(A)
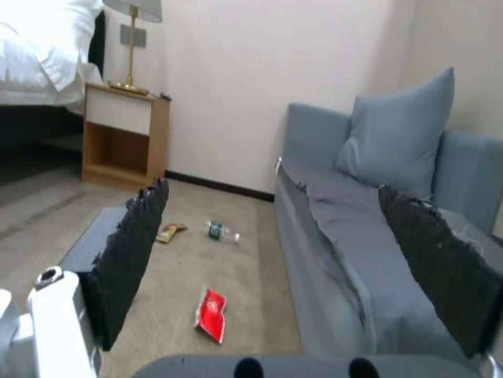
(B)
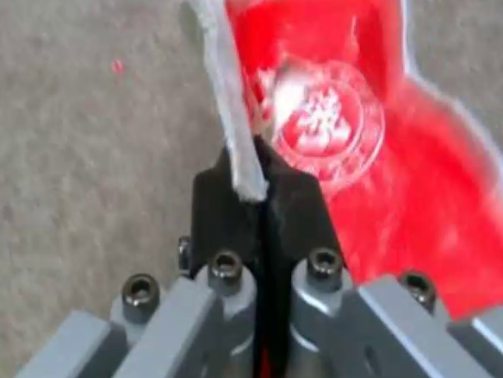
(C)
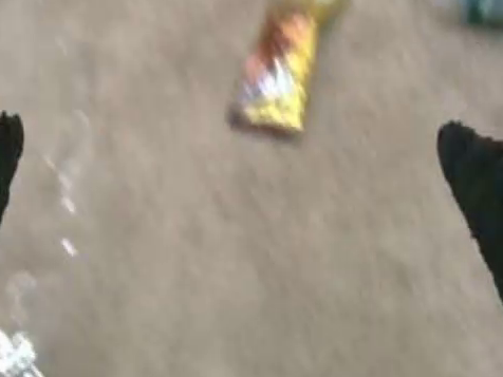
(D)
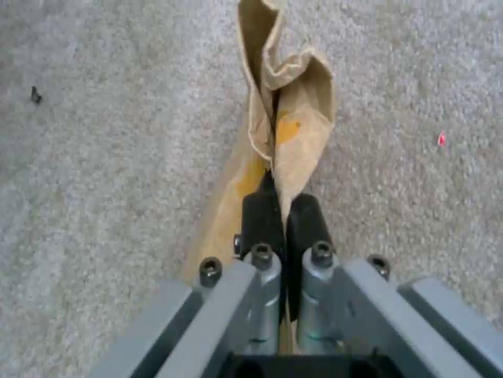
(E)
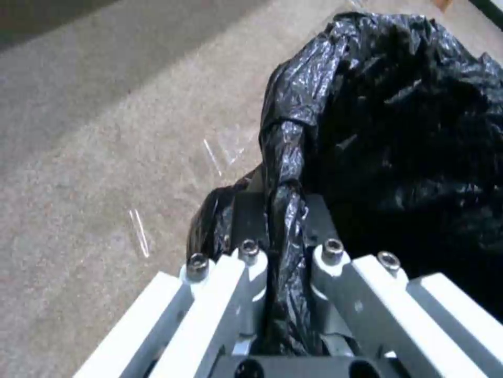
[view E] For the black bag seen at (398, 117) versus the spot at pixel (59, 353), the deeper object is the spot at pixel (59, 353).
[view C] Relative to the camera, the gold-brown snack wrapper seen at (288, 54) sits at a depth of 0.54 m.
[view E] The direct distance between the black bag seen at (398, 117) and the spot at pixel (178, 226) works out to 0.29 m.
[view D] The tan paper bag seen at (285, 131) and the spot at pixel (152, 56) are 0.13 m apart.
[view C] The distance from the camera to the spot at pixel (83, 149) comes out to 0.52 m.
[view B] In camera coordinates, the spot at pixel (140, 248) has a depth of 0.18 m.
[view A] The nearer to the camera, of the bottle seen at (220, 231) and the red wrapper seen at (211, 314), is the red wrapper.
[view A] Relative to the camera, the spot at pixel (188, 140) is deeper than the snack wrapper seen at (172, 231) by 0.70 m.
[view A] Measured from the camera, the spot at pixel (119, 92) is 1.44 m away.
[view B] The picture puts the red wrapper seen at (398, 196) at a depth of 0.16 m.
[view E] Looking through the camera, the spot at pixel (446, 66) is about 0.16 m away.
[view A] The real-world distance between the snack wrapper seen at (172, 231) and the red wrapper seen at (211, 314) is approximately 0.50 m.
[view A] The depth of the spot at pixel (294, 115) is 1.74 m.
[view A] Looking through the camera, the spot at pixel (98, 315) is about 0.06 m away.
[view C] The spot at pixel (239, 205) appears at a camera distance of 0.48 m.
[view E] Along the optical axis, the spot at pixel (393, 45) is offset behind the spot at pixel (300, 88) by 0.03 m.
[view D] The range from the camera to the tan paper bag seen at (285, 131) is 0.13 m.
